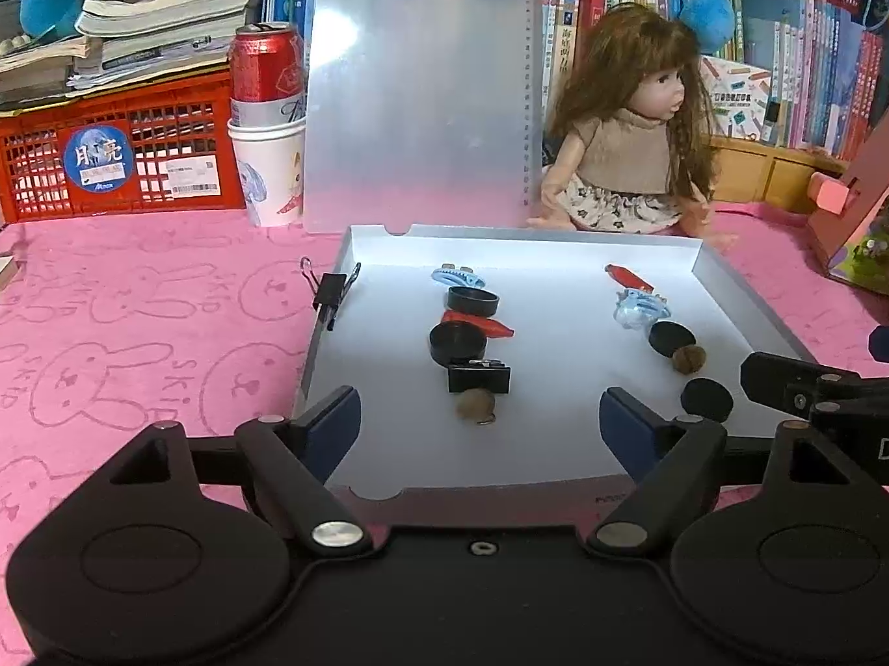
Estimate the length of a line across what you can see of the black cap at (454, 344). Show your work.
Physical size ≈ 3.4 cm
Edge pixels: (428, 344), (486, 344)
Size in the image = 486 − 428 = 58 px
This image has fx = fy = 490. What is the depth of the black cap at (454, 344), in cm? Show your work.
Distance = focal length × physical size ÷ size in the image = 490 × 3.4 ÷ 58 = 28.7 cm
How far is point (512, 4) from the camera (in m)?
0.43
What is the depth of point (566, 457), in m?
0.23
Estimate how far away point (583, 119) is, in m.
0.45
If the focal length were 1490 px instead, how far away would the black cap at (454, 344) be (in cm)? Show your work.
Distance = focal length × physical size ÷ size in the image = 1490 × 3.4 ÷ 58 = 87.3 cm
